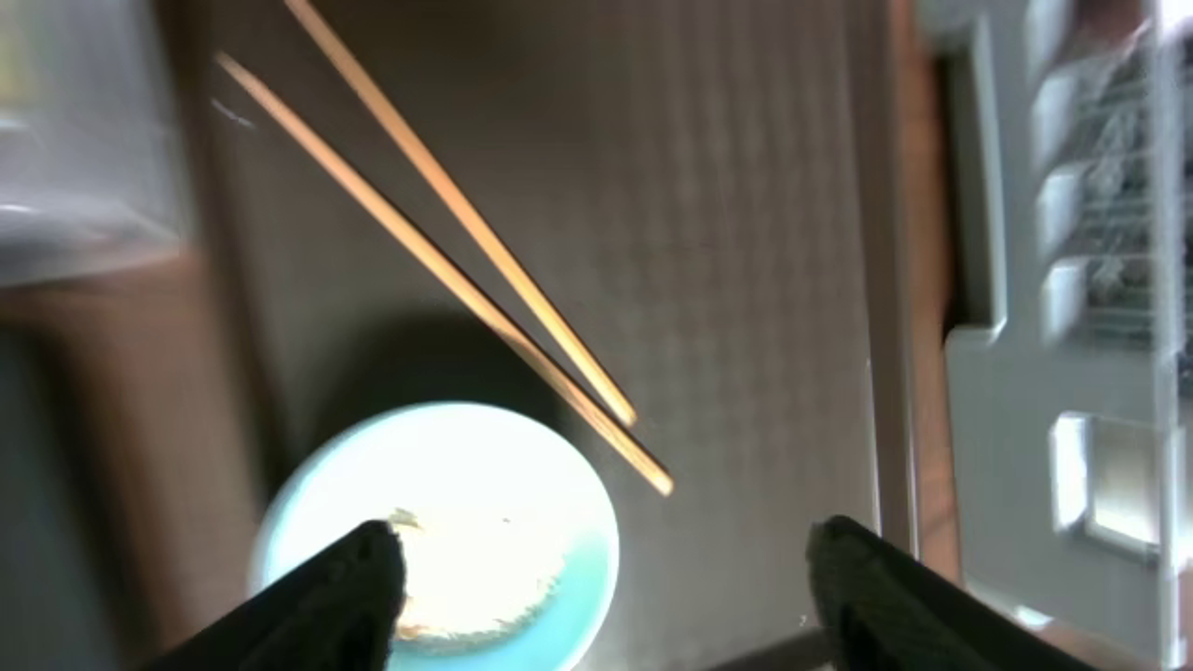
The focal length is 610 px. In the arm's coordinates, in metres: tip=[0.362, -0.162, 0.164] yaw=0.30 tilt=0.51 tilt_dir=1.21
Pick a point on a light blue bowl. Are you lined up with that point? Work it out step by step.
Light blue bowl: at (457, 455)
Going straight down, the gripper lands at: (481, 410)
Gap right in the picture: about -0.007 m
Gap up in the picture: about -0.021 m
Picture right, in the arm's axes = (cos(yaw), sin(yaw)) = (cos(0.30), sin(0.30)) = (0.955, 0.296)
Picture up, in the arm's axes = (-sin(yaw), cos(yaw)) = (-0.296, 0.955)
Move = gap right * picture right + gap up * picture up = -0.007 * (0.955, 0.296) + (-0.021) * (-0.296, 0.955) = (0.000, -0.022) m
Target = tip + move = (0.362, -0.162) + (0.000, -0.022) = (0.362, -0.184) m
Distance to move = sqrt(0.000^2 + (-0.022)^2) = 0.022 m
Lined up (within 0.02 m)? 0.022 >= 0.02, so no
